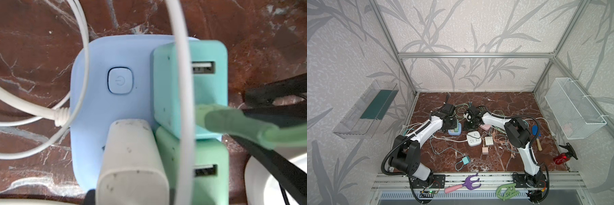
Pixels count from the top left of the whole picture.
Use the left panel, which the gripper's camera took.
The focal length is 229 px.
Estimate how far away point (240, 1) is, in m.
0.182
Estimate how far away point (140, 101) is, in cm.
13.6
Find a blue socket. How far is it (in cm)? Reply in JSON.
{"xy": [90, 96], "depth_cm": 13.5}
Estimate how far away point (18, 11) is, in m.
0.165
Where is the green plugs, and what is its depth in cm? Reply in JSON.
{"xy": [209, 91], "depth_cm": 11.0}
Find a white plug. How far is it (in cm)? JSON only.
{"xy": [130, 170], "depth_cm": 7.9}
